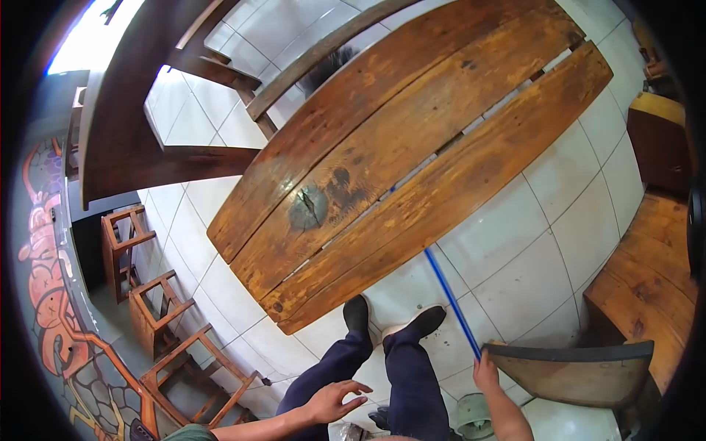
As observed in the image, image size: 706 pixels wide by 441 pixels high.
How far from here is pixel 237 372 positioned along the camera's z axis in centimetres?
111.8

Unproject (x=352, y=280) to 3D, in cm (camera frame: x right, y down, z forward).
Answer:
(-1.1, 9.1, 38.0)

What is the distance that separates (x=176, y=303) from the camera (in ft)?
3.430

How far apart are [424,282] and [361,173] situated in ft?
1.974

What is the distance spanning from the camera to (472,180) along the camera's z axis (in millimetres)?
300

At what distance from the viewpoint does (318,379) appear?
1.778 ft

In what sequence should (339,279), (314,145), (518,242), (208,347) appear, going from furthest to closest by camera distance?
(208,347) > (518,242) > (339,279) > (314,145)

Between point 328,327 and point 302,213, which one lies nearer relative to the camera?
point 302,213

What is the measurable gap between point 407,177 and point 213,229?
421mm

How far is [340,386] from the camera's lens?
1.249ft

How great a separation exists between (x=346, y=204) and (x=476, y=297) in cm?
69.9

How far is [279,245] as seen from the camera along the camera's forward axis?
1.302 ft

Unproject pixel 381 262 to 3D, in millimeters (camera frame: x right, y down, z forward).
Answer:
(36, 57, 362)

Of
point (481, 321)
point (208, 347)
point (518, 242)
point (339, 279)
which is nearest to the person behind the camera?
point (339, 279)

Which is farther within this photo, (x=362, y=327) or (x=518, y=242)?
(x=362, y=327)

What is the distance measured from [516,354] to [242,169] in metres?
1.065

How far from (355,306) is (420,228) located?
0.586 metres

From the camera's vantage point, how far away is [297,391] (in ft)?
1.546

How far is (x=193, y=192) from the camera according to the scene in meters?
2.059

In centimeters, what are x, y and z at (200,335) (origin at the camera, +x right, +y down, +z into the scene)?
(-107.2, 72.8, 111.5)

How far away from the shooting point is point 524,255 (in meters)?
0.690

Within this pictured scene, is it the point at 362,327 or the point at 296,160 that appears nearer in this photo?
the point at 296,160

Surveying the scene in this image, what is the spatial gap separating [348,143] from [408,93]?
0.399ft
